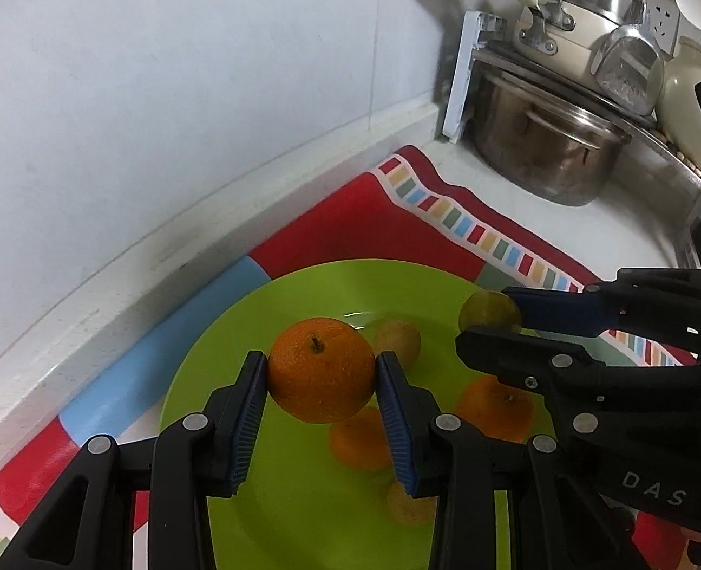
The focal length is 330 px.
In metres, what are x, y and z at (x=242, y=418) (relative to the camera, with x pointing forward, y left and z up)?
(0.078, 0.027, -0.035)

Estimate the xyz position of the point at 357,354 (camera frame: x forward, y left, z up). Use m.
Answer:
(0.107, -0.002, -0.022)

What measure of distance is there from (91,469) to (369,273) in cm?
17.3

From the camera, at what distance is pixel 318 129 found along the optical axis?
0.717ft

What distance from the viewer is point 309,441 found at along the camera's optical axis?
0.15 metres

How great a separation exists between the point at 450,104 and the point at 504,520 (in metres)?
0.37

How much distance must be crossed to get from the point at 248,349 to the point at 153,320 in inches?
2.27

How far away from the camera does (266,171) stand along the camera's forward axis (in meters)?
0.20

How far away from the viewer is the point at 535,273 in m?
0.24

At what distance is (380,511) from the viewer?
0.13 metres

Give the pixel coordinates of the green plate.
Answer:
(227, 384)

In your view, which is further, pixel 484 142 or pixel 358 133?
pixel 484 142

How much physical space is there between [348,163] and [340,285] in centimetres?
10.7

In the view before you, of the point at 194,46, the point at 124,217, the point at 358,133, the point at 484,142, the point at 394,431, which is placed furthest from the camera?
the point at 484,142

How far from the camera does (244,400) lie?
84 millimetres

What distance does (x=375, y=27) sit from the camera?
19.7 centimetres

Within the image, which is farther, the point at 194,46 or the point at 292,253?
the point at 292,253

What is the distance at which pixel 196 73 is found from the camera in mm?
121
